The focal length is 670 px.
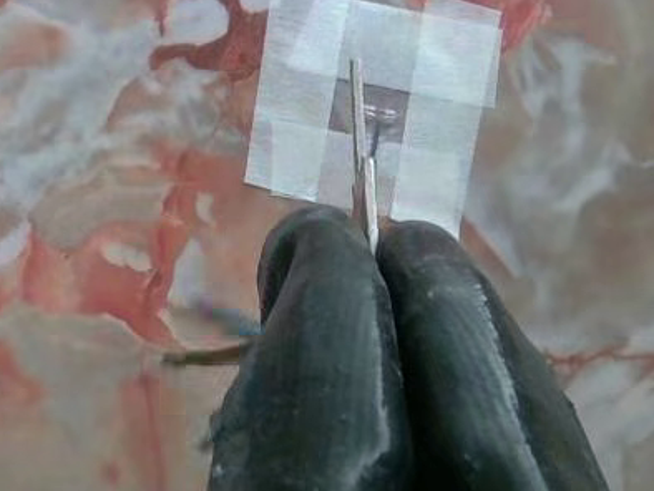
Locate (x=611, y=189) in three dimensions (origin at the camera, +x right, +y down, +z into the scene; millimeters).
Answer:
(134, -26, 316)

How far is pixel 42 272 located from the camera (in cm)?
31.7

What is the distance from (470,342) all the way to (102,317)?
0.946 feet

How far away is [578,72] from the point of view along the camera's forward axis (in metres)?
0.301

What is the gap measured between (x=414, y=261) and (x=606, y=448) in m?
0.323

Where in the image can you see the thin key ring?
(361, 140)

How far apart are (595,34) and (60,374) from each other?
0.985ft

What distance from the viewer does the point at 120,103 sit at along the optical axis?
0.297m

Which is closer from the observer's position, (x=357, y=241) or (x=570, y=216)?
(x=357, y=241)

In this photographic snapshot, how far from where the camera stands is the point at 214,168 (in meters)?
0.306

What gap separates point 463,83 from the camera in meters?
0.300

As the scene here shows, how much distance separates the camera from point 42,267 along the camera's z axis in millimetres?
316

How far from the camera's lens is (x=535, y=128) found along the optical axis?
307mm

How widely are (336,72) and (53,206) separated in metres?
0.145

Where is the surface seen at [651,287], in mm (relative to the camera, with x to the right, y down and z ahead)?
(159, 21, 330)

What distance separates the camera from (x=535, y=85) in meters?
0.302

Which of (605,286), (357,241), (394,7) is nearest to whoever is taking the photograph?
(357,241)

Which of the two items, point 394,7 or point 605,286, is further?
point 605,286
